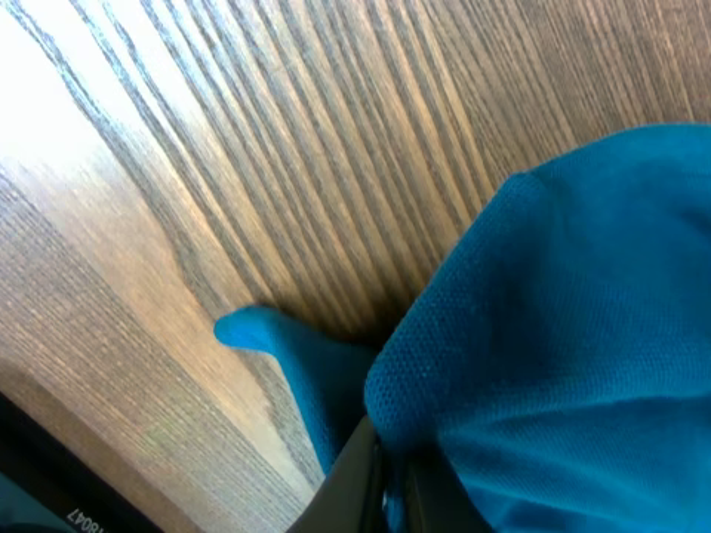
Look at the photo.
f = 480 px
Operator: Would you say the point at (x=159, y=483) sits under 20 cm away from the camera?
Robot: no
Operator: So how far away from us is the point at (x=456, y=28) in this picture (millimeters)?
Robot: about 142 mm
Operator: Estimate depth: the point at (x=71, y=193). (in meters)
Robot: about 0.180 m
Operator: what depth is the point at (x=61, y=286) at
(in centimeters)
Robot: about 19.9 cm
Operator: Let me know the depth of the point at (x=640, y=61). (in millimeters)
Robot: about 139 mm
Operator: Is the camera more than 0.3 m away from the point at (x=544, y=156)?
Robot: no
